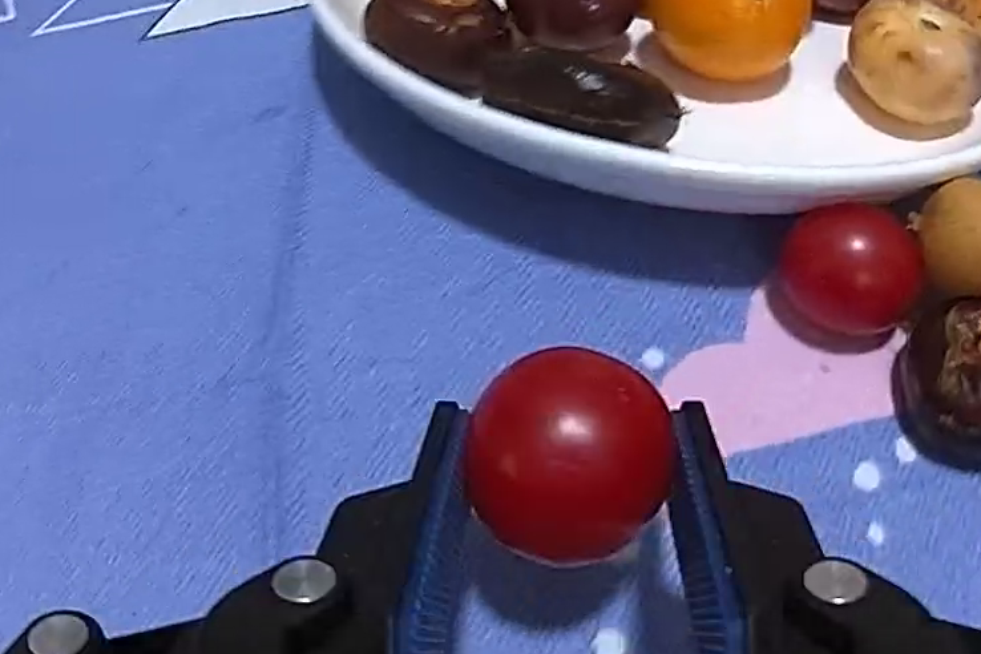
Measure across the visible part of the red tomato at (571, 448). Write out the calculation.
True span ≈ 3.0 cm
Edges: (550, 560), (590, 349)
Apparent span = √((590 - 550)² + (560 - 349)²) = 215 px
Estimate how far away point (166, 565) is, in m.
0.139
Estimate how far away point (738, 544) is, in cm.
8.5
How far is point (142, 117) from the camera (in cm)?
23.7
